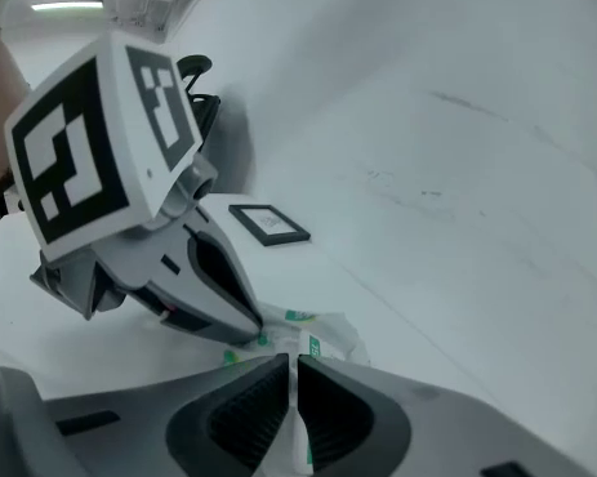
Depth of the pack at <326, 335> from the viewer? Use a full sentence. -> The depth of the pack at <326, 335> is 155 millimeters.
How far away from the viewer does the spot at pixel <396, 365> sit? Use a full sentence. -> Looking through the camera, the spot at pixel <396, 365> is about 193 millimeters away.
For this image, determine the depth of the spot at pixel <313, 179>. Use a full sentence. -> From the lens, the spot at pixel <313, 179> is about 385 millimeters away.
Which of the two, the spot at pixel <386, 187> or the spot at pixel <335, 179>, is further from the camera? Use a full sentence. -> Of the spot at pixel <386, 187> and the spot at pixel <335, 179>, the more distant from the viewpoint is the spot at pixel <335, 179>.
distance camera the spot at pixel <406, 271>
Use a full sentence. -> The range from the camera to the spot at pixel <406, 271> is 269 millimeters.
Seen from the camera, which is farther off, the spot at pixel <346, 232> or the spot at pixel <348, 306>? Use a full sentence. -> Comparing how far the spot at pixel <346, 232> and the spot at pixel <348, 306> are from the camera, the farther is the spot at pixel <346, 232>.
